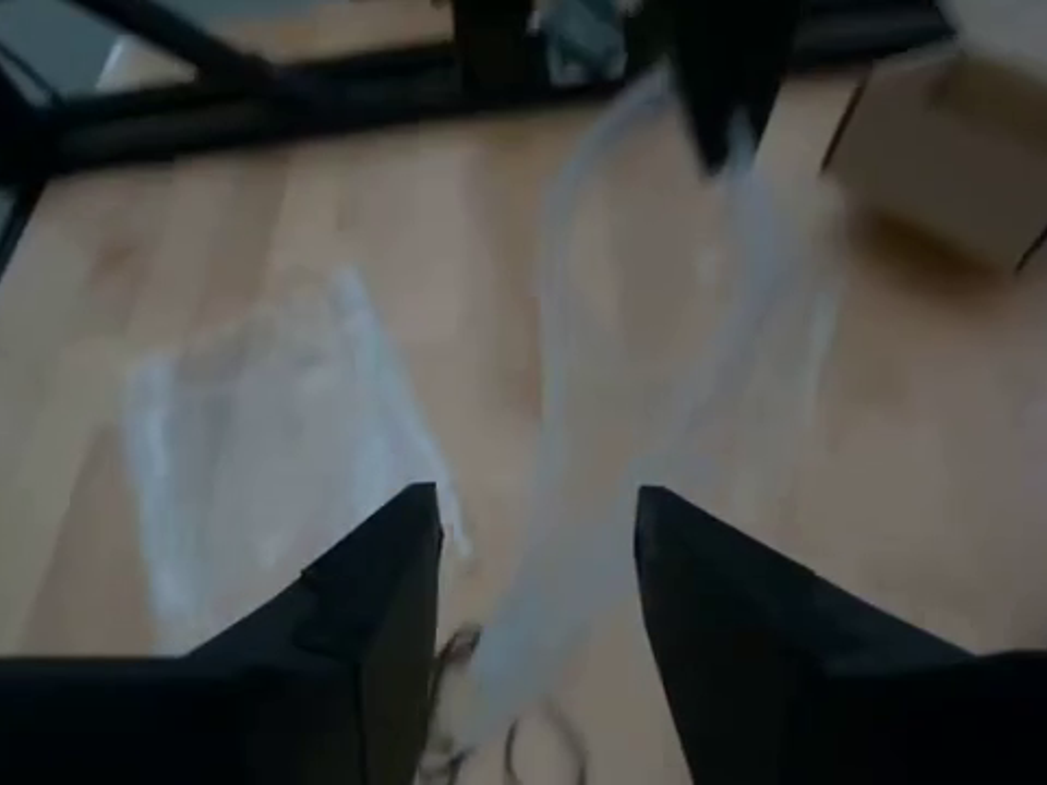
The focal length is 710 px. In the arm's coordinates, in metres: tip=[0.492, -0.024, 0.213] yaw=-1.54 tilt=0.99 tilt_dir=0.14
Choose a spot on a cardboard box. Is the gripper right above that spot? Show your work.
Cardboard box: pixel (984, 151)
Where the gripper would land: (574, 750)
Error right in the image: about 0.199 m
Error up in the image: about 0.215 m
Image right, in the arm's axes = (cos(yaw), sin(yaw)) = (cos(-1.54), sin(-1.54)) = (0.031, -1.000)
Image up, in the arm's axes = (-sin(yaw), cos(yaw)) = (1.000, 0.031)
Move = error right * image right + error up * image up = 0.199 * (0.031, -1.000) + 0.215 * (1.000, 0.031) = (0.221, -0.192) m
Goal = tip + move = (0.492, -0.024) + (0.221, -0.192) = (0.713, -0.216) m
Length of the move = sqrt(0.221^2 + (-0.192)^2) = 0.293 m
Lined up (within 0.02 m)? 0.293 >= 0.02, so no
